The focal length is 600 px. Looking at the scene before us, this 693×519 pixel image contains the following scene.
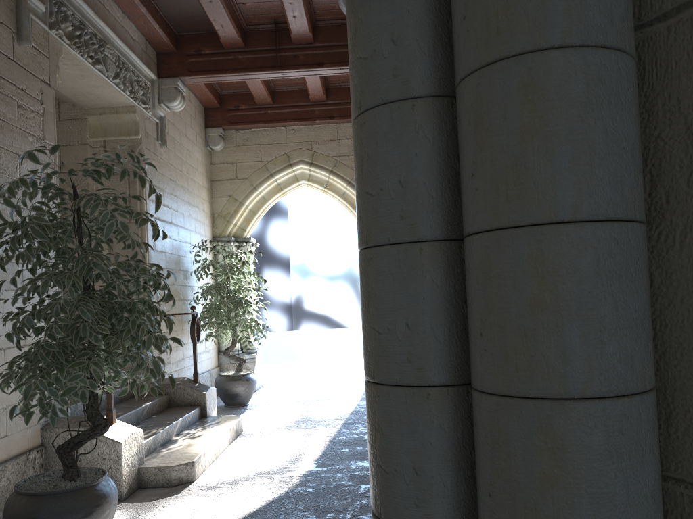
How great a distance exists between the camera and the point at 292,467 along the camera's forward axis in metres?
3.52

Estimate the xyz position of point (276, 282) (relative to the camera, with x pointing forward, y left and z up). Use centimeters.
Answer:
(855, 100, 8)

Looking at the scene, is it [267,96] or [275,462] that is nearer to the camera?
[275,462]

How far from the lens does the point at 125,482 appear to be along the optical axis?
3.08m

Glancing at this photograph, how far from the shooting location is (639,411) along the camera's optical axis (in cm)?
80

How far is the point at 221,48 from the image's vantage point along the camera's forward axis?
5097 millimetres

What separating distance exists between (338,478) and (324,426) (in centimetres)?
139

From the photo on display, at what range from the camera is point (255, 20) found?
4994 millimetres

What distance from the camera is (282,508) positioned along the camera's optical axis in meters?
2.82

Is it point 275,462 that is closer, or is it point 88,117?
point 275,462

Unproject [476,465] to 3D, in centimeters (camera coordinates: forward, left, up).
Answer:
(91, -20, -27)

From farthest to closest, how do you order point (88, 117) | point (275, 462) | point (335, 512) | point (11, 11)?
point (88, 117) > point (275, 462) > point (11, 11) > point (335, 512)

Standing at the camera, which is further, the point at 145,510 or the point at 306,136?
the point at 306,136

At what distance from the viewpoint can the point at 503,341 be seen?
0.83 m

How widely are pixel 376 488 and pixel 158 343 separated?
4.95 feet

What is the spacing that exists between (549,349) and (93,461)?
286cm

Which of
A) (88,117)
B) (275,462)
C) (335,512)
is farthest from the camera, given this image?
(88,117)

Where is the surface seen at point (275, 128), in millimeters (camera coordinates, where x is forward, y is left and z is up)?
(6704, 791, 1777)

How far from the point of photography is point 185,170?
19.0 ft

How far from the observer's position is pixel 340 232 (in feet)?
28.0

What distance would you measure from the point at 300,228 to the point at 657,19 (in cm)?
776

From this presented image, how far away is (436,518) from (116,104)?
442 cm

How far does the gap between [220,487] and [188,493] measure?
0.17 m
